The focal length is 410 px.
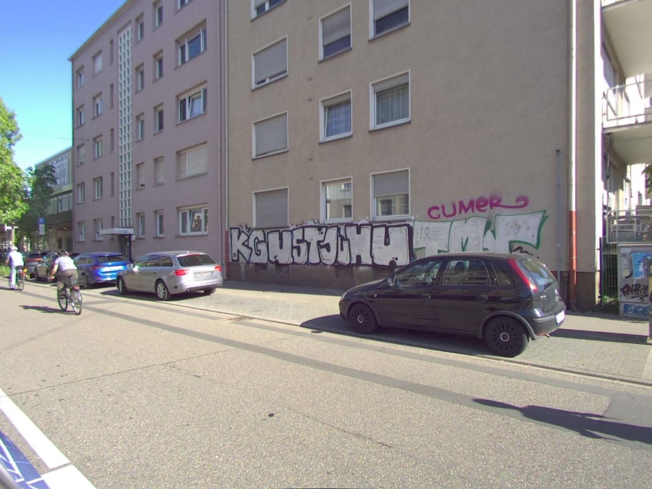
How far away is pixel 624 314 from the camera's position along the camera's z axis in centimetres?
821

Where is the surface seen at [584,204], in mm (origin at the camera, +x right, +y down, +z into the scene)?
(5578, -838, 8794)

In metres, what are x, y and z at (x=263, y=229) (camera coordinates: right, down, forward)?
(-2.47, -0.57, 15.98)

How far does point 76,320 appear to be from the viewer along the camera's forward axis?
9198mm

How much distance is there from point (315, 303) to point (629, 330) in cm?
681

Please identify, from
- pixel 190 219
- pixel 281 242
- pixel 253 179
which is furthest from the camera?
pixel 190 219

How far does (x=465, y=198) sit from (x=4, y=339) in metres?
10.3

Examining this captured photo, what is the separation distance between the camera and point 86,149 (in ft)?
94.9

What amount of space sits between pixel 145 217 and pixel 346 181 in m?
14.2

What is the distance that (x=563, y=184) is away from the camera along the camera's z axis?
9054 mm

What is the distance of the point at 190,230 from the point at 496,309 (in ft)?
55.9

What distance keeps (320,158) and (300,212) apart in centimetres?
204

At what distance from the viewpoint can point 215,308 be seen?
10887 millimetres

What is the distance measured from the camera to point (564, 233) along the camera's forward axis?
29.8 ft

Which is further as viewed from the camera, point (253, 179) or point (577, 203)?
point (253, 179)

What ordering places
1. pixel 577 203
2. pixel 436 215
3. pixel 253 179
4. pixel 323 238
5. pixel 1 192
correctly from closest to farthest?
pixel 577 203 → pixel 436 215 → pixel 323 238 → pixel 253 179 → pixel 1 192

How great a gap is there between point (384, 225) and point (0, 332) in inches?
371

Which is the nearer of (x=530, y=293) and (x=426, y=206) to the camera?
(x=530, y=293)

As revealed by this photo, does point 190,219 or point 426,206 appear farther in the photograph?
point 190,219

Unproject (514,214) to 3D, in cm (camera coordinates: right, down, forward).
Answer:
(449, -68, 975)

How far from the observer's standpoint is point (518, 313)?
5.59m

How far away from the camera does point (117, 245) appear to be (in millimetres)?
25234

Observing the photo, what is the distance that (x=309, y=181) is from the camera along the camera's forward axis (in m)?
14.3
